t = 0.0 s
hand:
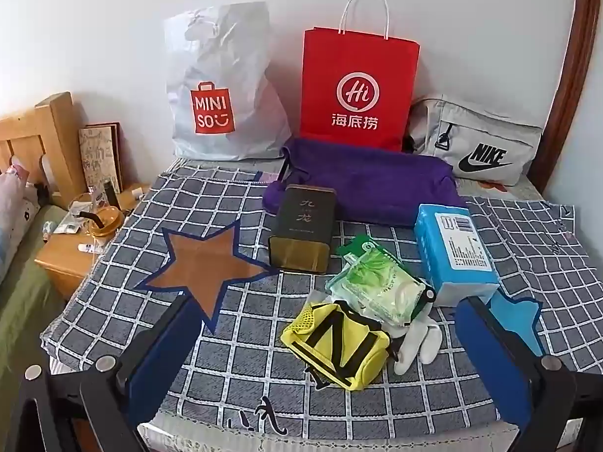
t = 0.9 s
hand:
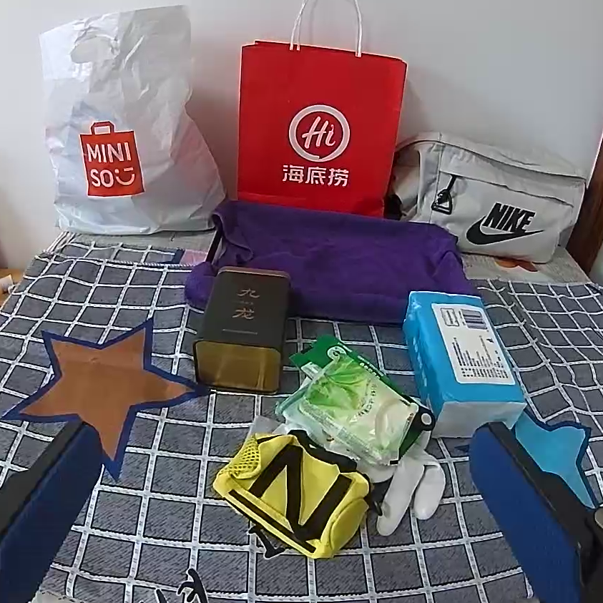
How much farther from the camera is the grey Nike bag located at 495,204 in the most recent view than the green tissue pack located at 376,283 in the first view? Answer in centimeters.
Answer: 31.9 centimeters
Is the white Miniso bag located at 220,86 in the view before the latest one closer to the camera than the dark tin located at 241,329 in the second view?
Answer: no
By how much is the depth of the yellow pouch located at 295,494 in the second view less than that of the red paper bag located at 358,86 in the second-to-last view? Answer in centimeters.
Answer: 26.5 centimeters
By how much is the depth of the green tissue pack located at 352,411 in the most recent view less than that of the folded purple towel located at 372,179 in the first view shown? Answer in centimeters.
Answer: 29.4 centimeters
